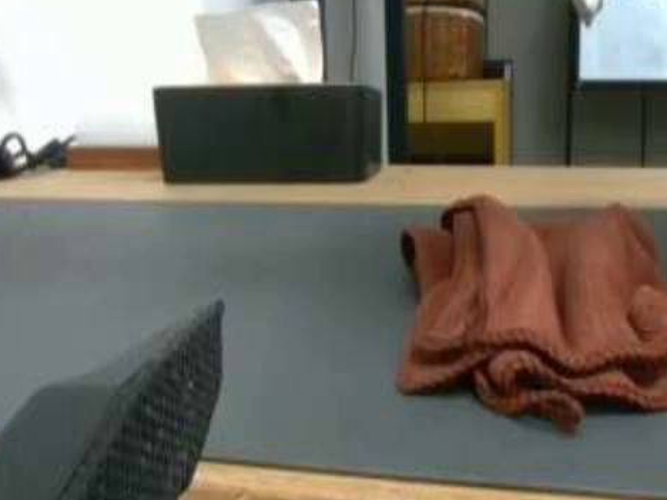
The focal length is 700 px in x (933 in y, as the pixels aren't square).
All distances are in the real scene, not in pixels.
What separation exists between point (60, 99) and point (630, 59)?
1759mm

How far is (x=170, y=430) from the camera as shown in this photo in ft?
0.36

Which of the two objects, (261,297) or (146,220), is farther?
(146,220)

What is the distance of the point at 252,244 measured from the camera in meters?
0.52

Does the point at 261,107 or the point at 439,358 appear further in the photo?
the point at 261,107

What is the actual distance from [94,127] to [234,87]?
13.81 inches

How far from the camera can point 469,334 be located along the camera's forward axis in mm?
258

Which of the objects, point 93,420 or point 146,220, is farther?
point 146,220

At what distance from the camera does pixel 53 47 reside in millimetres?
1053

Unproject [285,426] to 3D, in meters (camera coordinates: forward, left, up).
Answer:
(0.252, 0.016, -0.047)

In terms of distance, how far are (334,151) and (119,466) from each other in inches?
27.10

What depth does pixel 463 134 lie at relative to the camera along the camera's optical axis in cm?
234.9

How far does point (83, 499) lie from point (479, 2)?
2.52m

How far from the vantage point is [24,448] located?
0.09 meters

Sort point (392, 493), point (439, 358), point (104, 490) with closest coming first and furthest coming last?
point (104, 490)
point (392, 493)
point (439, 358)

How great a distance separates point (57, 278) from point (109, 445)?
0.40m

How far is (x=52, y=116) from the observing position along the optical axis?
1073mm

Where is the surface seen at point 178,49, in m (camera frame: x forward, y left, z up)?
(0.990, 0.200, 0.200)

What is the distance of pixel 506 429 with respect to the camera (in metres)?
0.23

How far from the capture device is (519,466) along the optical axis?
20.7 cm

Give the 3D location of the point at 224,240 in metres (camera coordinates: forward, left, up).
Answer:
(0.544, 0.078, 0.005)

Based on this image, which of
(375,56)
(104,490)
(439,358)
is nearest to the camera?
(104,490)

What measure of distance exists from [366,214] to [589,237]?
30.4 centimetres
